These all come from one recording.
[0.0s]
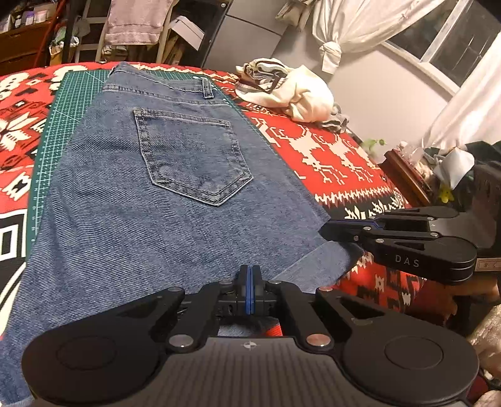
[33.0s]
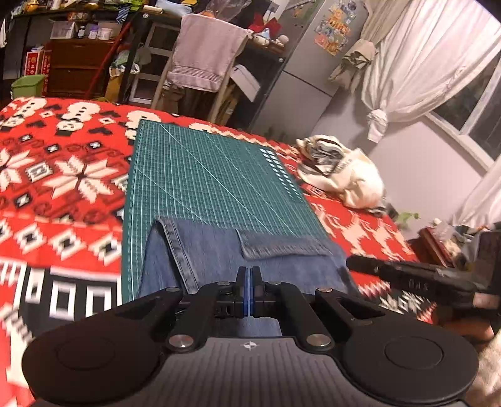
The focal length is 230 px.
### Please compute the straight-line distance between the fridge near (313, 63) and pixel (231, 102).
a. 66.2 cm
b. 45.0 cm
a

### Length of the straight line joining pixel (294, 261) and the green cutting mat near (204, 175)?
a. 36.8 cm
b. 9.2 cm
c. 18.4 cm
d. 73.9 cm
c

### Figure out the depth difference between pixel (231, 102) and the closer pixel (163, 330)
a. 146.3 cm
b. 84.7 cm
a

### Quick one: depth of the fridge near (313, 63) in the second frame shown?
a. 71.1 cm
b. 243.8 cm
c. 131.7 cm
c

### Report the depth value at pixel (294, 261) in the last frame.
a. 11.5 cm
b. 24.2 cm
b

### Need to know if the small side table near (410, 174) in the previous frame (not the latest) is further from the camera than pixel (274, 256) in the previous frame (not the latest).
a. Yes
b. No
a

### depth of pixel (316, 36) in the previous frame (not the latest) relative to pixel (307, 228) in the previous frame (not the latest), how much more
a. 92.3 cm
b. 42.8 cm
a

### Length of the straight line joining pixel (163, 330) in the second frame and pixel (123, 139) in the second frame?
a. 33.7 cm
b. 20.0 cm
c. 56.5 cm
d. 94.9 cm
a

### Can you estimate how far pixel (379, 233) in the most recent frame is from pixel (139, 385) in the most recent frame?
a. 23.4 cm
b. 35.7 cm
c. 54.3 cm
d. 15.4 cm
c

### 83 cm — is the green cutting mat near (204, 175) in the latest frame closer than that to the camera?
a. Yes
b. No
a

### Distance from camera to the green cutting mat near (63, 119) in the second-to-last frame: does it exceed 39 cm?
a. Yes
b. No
b

